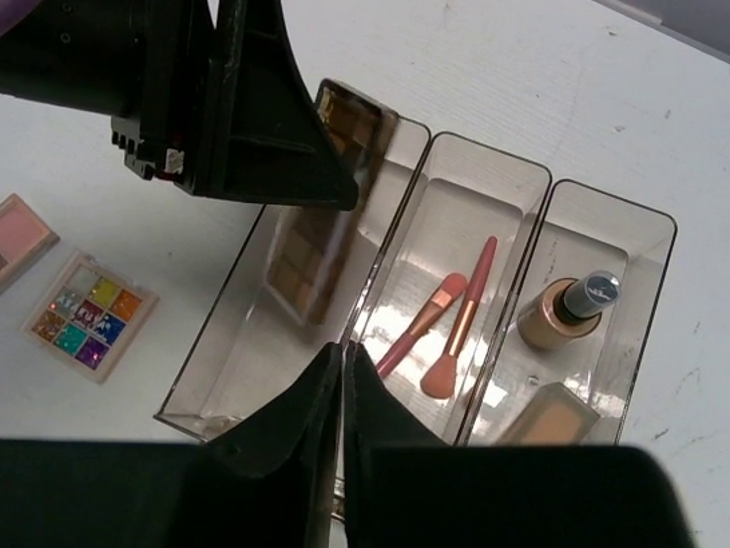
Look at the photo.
Query: Where along the depth axis is the surface at (272, 425), counting from the camera? (Unit: cm) Tell me briefly.
Result: It's roughly 8.7 cm from the lens.
Query: How much farther from the viewer is the surface at (253, 189) than the surface at (360, 372)? (Unit: cm) Tell me briefly.
Result: My estimate is 10.0 cm.
Query: How far is the surface at (435, 185) from me, looking through this camera? (Unit: cm) Tell me briefly.
Result: Roughly 38.8 cm.
Query: The surface at (437, 280) or the surface at (659, 263): which one is nearer the camera? Tell me briefly.
Result: The surface at (659, 263) sits closer.
Query: What's the depth to the surface at (379, 262)? (Unit: cm) Tell me briefly.
Result: 31.2 cm from the camera.
Query: If I drew a straight line from the surface at (272, 425) to the surface at (435, 185), how long would it be? (Unit: cm) Tell me briefly.
Result: That's roughly 32.1 cm.
Query: How far is the surface at (659, 263) away from the surface at (253, 189)? (Unit: cm) Tell me briefly.
Result: approx 24.9 cm
